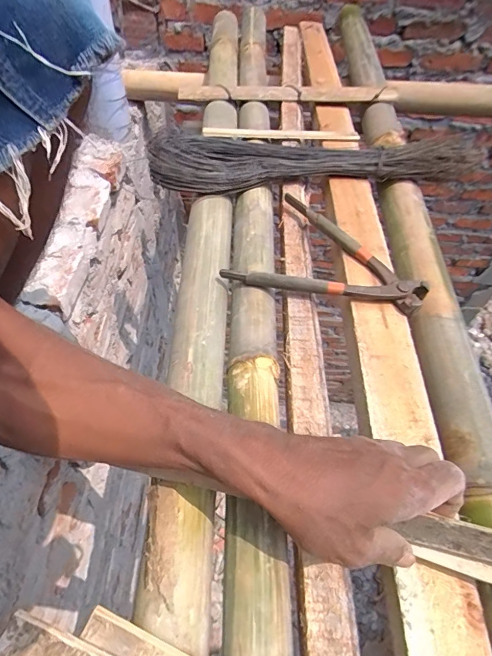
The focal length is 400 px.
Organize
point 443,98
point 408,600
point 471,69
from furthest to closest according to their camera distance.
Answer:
point 471,69, point 443,98, point 408,600

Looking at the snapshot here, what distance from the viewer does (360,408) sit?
37.5 centimetres

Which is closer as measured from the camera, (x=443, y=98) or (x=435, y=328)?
(x=435, y=328)

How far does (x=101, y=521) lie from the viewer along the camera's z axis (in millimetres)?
802

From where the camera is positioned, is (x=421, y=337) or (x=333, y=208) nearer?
(x=421, y=337)

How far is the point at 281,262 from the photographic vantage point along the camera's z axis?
1.622 feet

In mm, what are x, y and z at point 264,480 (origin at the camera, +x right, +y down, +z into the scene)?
(11, 89, 230)

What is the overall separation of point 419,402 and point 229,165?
370mm

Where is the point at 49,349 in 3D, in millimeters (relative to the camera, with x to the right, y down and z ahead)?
(-130, 14, 261)

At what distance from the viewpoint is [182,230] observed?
1.492 metres

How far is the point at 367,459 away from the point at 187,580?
0.154 m

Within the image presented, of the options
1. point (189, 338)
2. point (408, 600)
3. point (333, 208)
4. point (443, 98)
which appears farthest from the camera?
point (443, 98)

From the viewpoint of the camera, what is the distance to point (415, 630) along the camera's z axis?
0.268 meters

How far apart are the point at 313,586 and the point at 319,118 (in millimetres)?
655

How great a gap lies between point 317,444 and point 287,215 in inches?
13.35

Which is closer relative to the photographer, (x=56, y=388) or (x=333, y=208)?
(x=56, y=388)

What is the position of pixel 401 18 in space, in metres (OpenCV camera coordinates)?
(0.407, -0.810, 1.034)

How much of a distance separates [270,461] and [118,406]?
101 mm

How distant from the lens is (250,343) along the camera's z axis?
1.299ft

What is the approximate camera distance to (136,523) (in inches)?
42.52

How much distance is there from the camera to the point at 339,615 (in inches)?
10.68

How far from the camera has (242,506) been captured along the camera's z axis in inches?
12.14

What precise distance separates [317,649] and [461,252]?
1.607 metres
